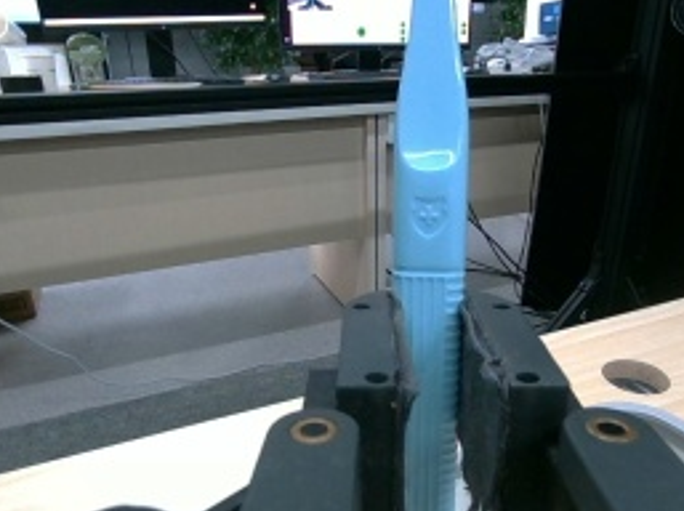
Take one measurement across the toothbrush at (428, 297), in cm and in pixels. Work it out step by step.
Physical span ~ 1.1 cm
Edges: (395, 297), (461, 298)
Apparent span = sqrt((461 - 395)**2 + (298 - 297)**2) = 66 px
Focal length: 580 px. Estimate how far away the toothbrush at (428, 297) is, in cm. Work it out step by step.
Depth = focal length * physical span / apparent span = 580 * 1.1 / 66 = 9.7 cm
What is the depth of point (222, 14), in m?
1.848
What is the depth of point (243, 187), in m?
1.483
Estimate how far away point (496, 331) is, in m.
0.090
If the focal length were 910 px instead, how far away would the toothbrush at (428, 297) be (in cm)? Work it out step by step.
Depth = focal length * physical span / apparent span = 910 * 1.1 / 66 = 15.2 cm
